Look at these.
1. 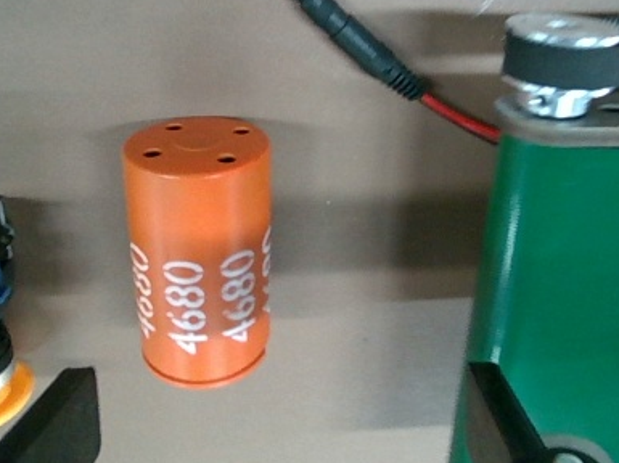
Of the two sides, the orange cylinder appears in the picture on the left.
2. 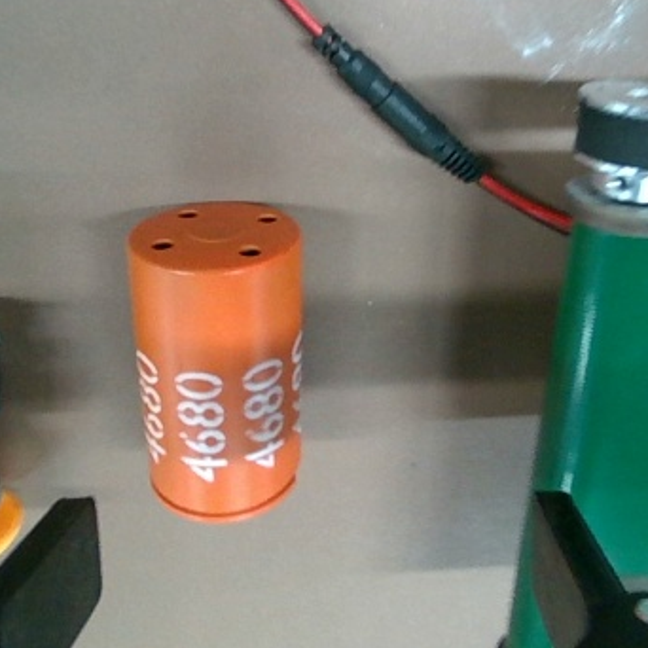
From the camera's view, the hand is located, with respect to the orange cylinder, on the right.
